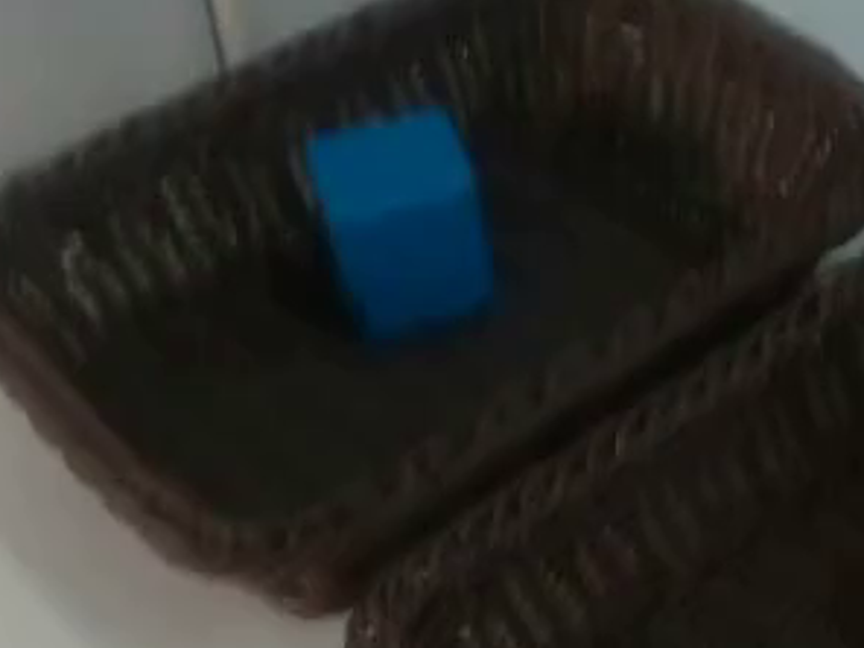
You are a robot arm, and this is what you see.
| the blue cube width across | 50 millimetres |
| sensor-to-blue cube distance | 579 millimetres |
